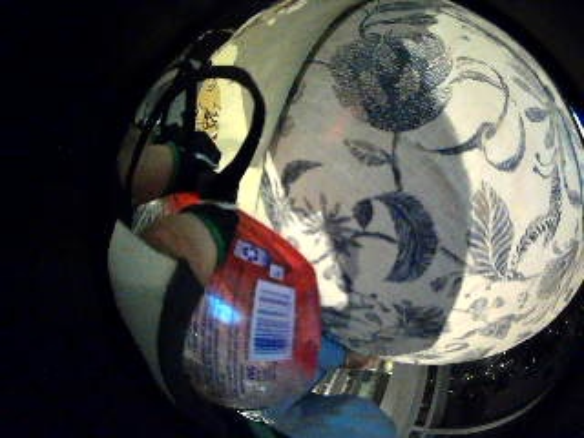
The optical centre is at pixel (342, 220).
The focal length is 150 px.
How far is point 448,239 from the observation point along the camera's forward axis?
0.279ft

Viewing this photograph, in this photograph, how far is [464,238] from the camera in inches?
3.09

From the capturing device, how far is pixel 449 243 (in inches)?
3.35

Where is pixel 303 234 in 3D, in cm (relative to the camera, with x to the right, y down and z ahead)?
(-3.8, 1.4, 14.5)

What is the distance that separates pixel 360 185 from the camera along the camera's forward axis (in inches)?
3.93

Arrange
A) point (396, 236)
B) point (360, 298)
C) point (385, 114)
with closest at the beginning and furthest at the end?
point (385, 114) < point (396, 236) < point (360, 298)

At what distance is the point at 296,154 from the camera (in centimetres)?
11.3

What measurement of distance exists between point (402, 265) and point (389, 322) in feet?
0.303

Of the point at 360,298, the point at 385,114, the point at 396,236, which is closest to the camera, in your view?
the point at 385,114

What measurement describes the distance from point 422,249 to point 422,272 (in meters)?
0.023

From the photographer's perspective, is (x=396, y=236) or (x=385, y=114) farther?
(x=396, y=236)

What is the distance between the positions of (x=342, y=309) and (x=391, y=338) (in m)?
0.086

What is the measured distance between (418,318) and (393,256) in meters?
0.088

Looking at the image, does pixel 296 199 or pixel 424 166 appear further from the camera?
pixel 296 199

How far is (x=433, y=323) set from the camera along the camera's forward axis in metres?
0.117

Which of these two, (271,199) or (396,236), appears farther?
(271,199)

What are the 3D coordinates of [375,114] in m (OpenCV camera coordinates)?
(0.020, -0.066, 0.076)

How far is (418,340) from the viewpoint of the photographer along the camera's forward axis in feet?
0.452

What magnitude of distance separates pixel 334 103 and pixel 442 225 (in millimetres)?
110

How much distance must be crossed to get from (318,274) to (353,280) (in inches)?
1.72

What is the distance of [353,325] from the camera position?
7.20 inches

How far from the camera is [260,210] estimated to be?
0.550ft

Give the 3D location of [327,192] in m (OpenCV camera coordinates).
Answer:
(-0.011, -0.022, 0.114)
